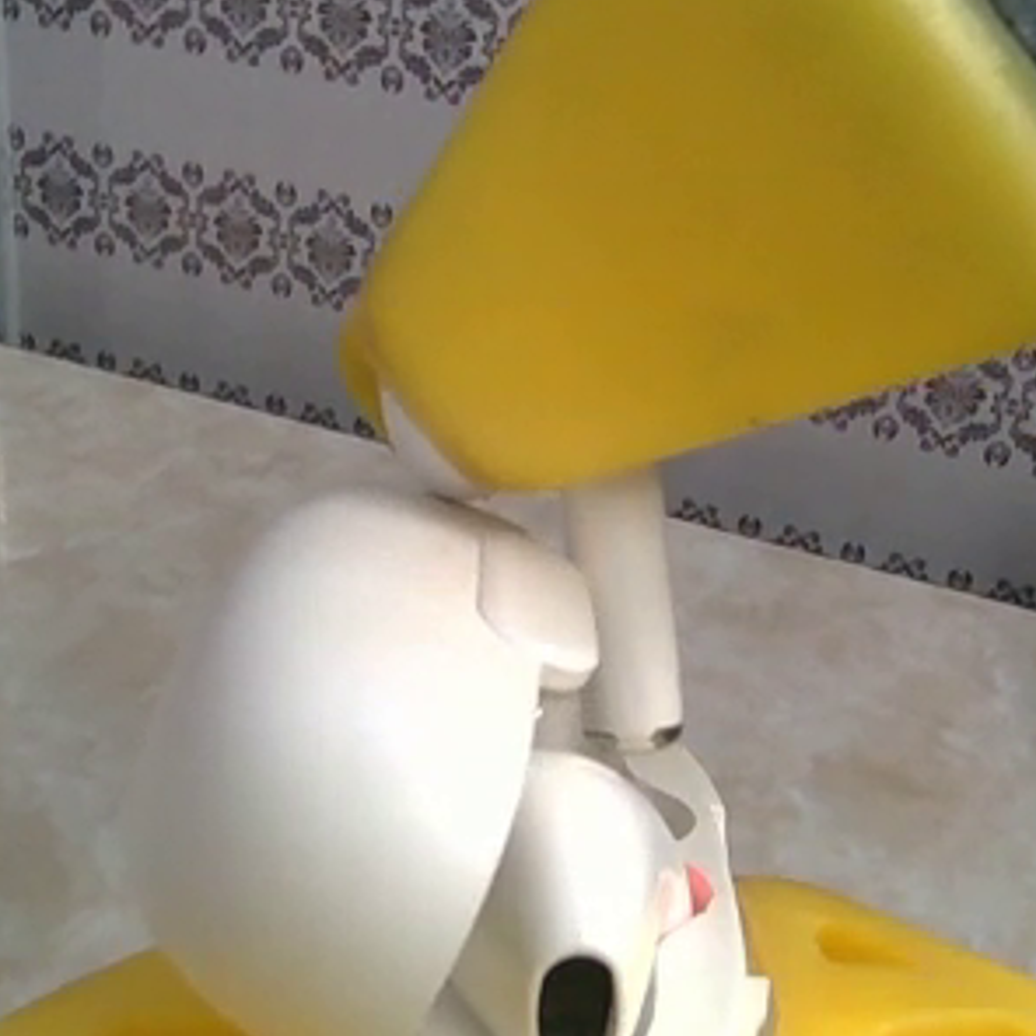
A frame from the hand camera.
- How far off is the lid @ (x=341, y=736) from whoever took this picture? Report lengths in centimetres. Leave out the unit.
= 6.0
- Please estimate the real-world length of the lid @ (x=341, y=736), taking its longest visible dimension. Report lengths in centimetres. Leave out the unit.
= 2.9
